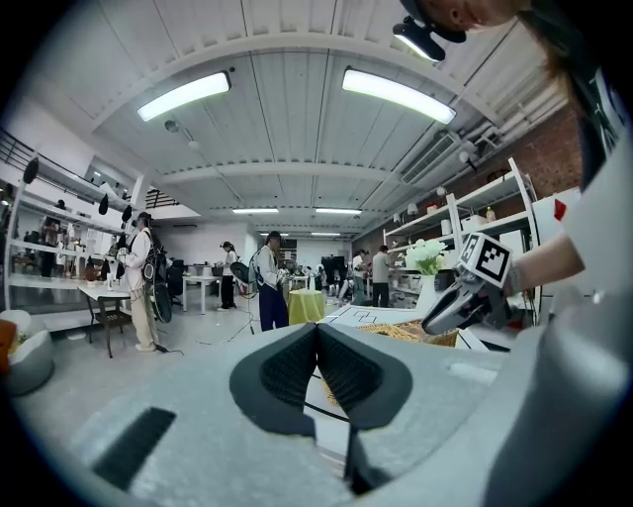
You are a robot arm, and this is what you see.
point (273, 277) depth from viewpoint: 1.8 m
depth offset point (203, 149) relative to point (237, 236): -3.1 m
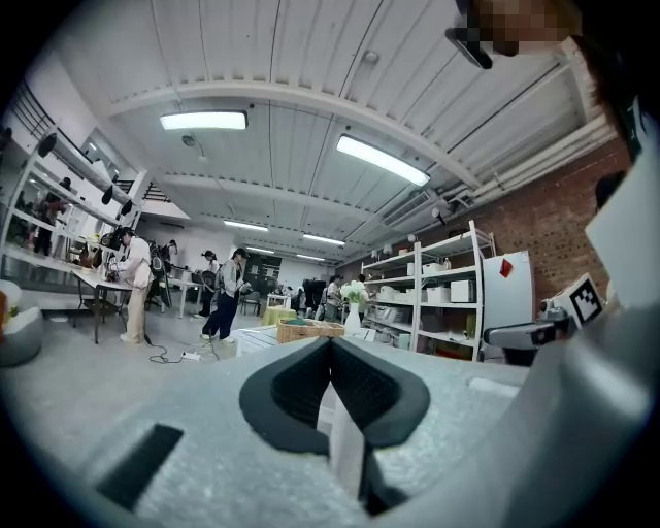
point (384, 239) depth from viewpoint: 4.8 m
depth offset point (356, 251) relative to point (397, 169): 4.0 m
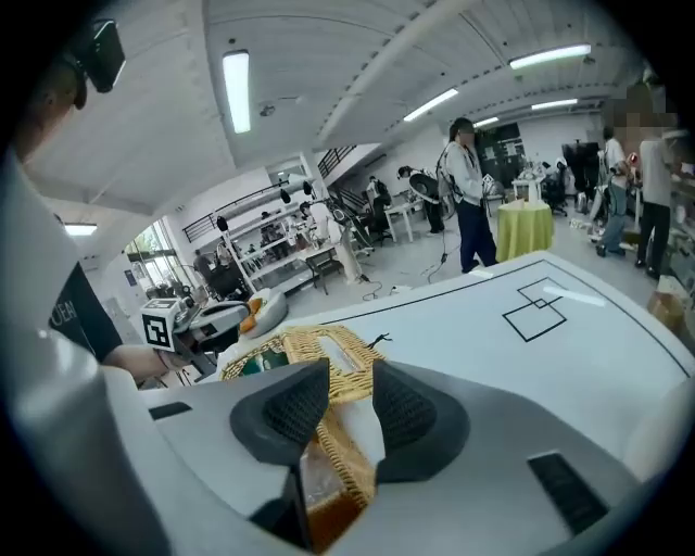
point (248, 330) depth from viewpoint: 2.0 m
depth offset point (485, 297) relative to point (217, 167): -2.1 m
